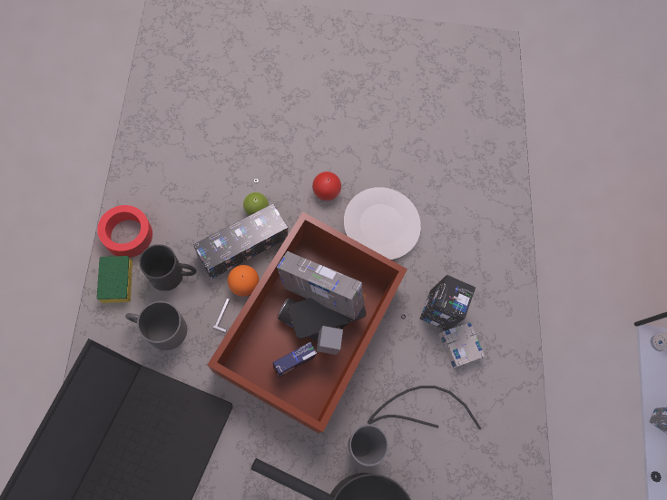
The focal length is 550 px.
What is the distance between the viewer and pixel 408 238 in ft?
4.390

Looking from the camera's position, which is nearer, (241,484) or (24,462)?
(24,462)

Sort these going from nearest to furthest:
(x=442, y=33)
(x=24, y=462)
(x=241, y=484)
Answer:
1. (x=24, y=462)
2. (x=241, y=484)
3. (x=442, y=33)

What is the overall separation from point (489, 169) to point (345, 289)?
0.578 m

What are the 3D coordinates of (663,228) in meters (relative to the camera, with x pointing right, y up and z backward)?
(1.445, 0.095, -2.430)

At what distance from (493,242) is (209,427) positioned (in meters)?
0.790

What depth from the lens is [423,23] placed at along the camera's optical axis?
5.159ft

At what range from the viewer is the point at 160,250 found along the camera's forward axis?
1.202 m

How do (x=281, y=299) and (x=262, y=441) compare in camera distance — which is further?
(x=281, y=299)

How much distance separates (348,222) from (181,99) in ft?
1.747

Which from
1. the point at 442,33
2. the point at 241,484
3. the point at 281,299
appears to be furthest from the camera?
the point at 442,33

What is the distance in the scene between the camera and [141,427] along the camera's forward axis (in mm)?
1132

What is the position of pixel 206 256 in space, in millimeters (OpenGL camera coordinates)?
(-276, -14, -1203)

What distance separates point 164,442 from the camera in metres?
1.129

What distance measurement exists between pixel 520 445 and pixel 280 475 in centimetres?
53.9

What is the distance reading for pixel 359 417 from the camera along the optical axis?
1.199 meters

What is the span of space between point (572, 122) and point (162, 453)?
2.275 meters

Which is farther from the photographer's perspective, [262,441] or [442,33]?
[442,33]

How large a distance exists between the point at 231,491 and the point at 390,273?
0.559 metres

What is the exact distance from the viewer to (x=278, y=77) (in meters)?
1.459

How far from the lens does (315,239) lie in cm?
127.8

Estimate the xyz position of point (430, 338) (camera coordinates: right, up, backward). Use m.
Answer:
(0.223, -0.202, -1.275)

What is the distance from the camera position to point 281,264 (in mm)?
1164
